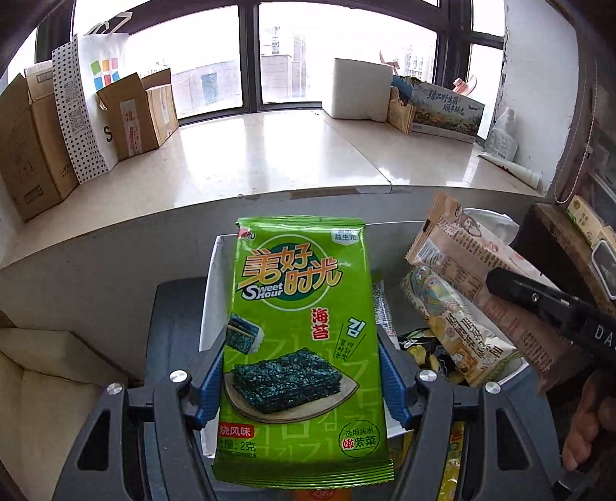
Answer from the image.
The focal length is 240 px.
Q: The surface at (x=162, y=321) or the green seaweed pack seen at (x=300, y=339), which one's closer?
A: the green seaweed pack seen at (x=300, y=339)
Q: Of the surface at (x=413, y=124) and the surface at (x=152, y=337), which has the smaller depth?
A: the surface at (x=152, y=337)
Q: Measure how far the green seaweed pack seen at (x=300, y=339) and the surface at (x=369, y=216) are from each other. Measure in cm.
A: approx. 27.5 centimeters
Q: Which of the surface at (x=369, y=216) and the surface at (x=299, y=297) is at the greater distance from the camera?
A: the surface at (x=369, y=216)
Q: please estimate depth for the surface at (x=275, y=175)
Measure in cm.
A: approx. 32.0 centimeters
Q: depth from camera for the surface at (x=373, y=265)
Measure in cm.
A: approx. 30.0 centimeters
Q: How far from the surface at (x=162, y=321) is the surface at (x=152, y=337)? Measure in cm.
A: approx. 2.9 centimeters
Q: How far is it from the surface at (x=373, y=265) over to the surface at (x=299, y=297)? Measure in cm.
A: approx. 21.2 centimeters
